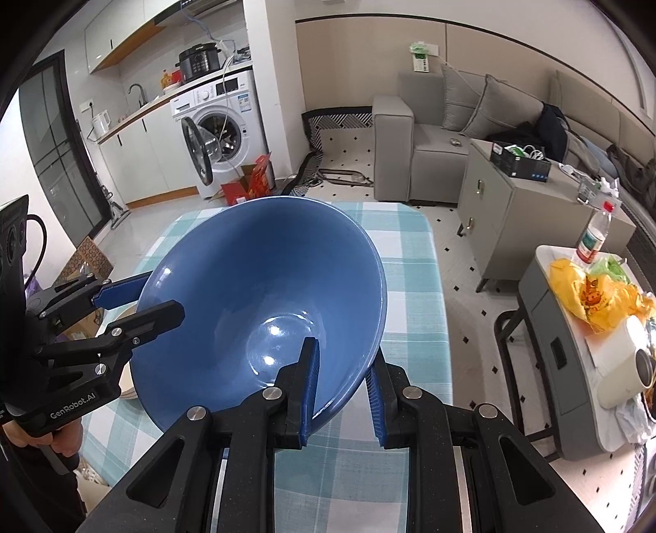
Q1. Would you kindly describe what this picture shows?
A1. Black gripper arms are around a tilted blue bowl above a checked tablecloth, with a sofa, a washing machine and kitchen cabinets in the background.

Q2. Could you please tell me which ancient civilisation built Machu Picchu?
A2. Machu Picchu was built by the Inca civilisation.

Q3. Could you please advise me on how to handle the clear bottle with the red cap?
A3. Hold it upright, gently around the middle.

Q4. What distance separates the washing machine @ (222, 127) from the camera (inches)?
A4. The depth is 47.5in.

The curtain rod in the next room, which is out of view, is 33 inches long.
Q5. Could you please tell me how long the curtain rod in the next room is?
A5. The curtain rod is 33 inches long.

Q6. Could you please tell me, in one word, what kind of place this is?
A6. Home

